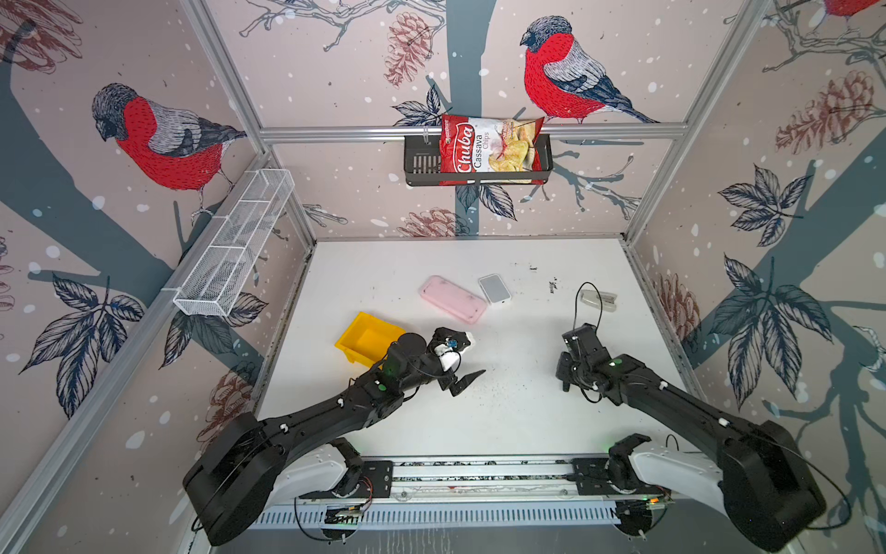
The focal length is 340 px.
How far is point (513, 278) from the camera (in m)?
1.122
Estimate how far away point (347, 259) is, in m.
1.198
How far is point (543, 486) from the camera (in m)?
0.740
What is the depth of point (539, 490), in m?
0.738
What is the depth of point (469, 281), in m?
1.091
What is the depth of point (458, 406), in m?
0.853
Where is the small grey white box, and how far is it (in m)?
(495, 291), 1.062 m
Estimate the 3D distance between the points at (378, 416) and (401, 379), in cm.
7.4
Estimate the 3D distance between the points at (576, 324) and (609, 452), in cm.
27.4
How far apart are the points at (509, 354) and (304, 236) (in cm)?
83.4
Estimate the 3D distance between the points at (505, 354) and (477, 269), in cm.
31.1
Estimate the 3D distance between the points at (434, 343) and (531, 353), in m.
0.349
